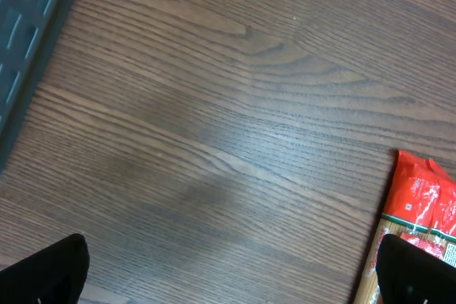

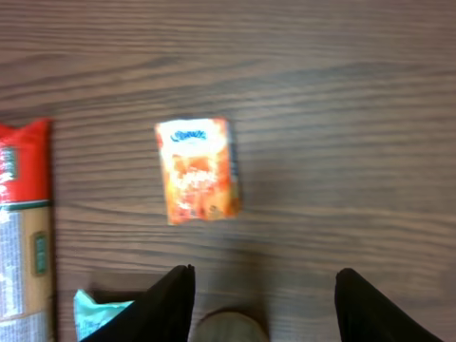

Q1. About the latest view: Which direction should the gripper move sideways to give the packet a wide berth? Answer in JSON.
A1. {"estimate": "right"}

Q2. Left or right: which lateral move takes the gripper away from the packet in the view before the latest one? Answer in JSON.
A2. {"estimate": "left"}

